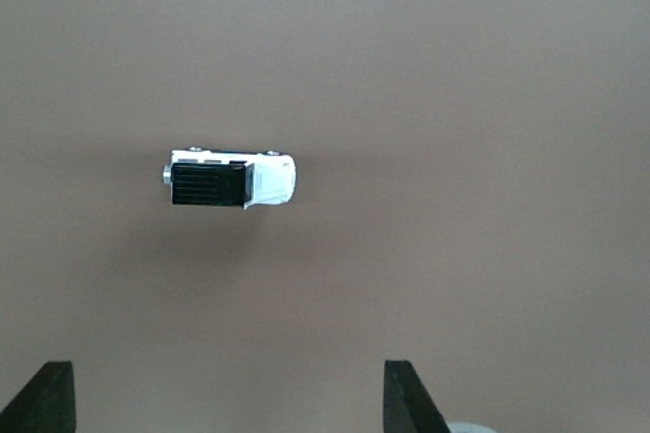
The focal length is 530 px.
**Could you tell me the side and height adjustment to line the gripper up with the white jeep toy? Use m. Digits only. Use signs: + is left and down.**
[0.044, -0.028]

